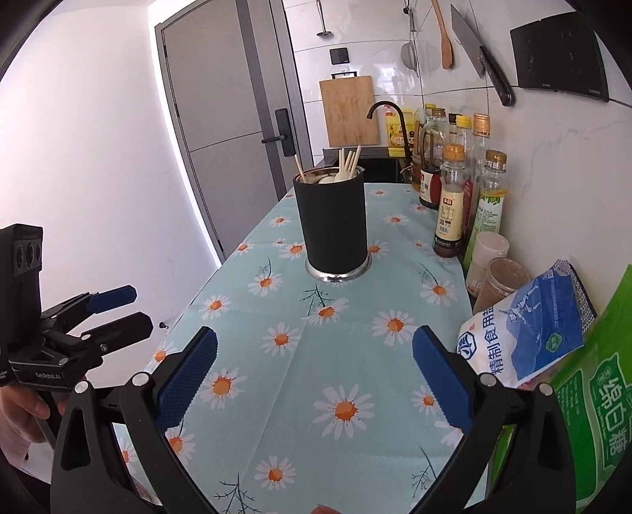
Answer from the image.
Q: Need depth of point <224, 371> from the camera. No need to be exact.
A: 28 cm
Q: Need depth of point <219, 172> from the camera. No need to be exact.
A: 144 cm
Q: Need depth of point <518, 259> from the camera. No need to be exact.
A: 25 cm
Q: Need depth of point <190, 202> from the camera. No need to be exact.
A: 160 cm
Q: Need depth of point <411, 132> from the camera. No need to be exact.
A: 94 cm
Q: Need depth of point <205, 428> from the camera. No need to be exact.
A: 21 cm
